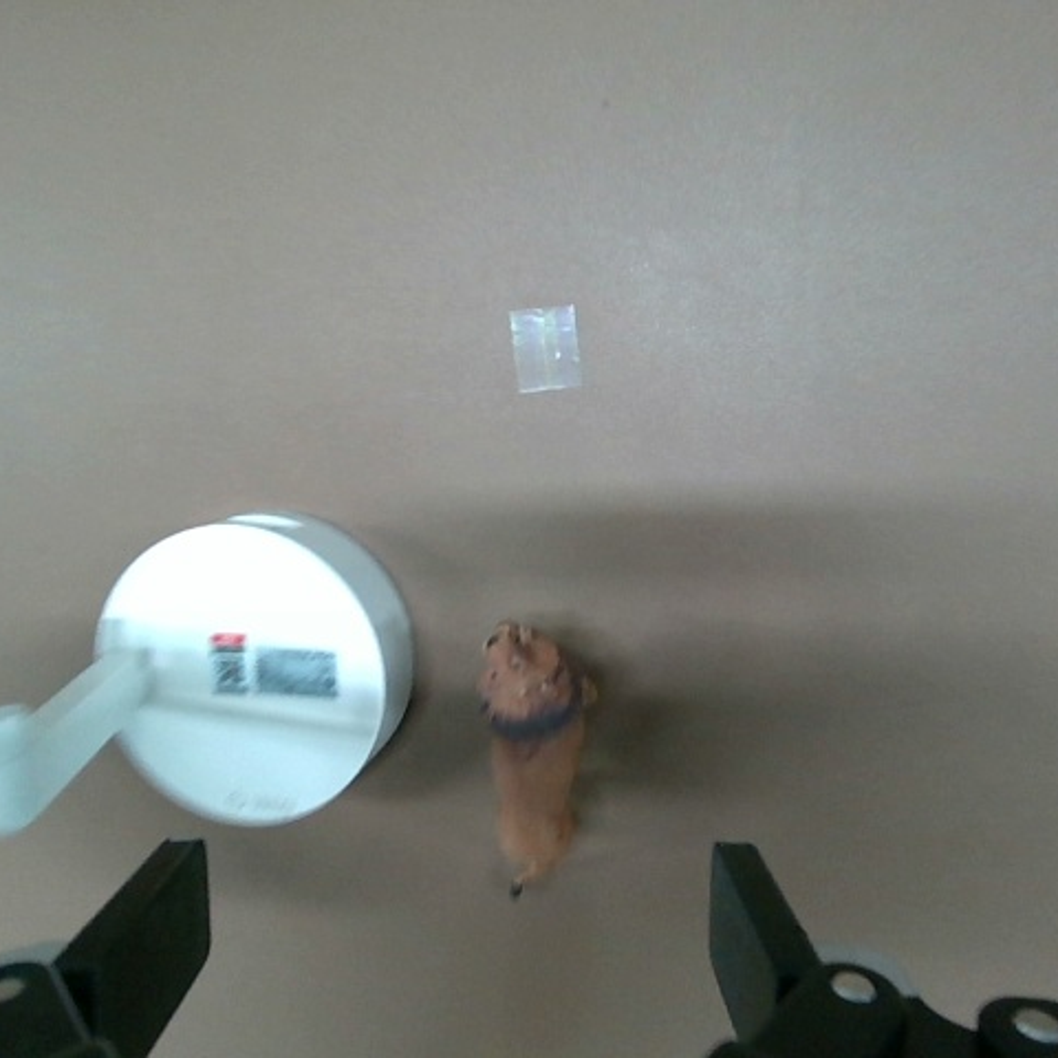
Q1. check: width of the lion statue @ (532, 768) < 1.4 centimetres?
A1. no

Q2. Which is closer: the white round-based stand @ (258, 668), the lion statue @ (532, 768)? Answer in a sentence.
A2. Between the white round-based stand @ (258, 668) and the lion statue @ (532, 768), the one more in the foreground is the lion statue.

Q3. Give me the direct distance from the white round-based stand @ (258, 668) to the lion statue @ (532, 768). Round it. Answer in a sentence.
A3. The direct distance between the white round-based stand @ (258, 668) and the lion statue @ (532, 768) works out to 5 inches.

